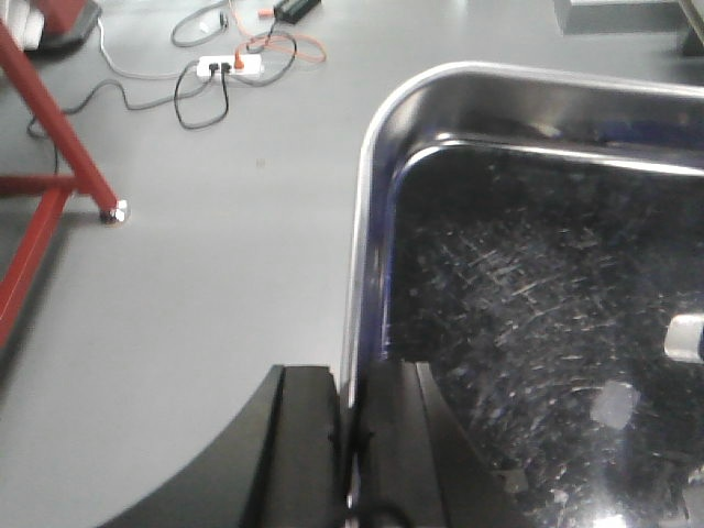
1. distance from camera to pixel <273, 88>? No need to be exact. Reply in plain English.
It's 1.8 meters away.
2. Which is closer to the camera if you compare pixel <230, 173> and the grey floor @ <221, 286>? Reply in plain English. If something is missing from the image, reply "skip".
The grey floor @ <221, 286> is closer to the camera.
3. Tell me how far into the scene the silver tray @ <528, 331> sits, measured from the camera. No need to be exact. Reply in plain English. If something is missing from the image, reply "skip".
About 0.2 meters.
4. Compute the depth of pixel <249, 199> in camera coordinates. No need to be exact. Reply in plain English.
Approximately 1.5 meters.
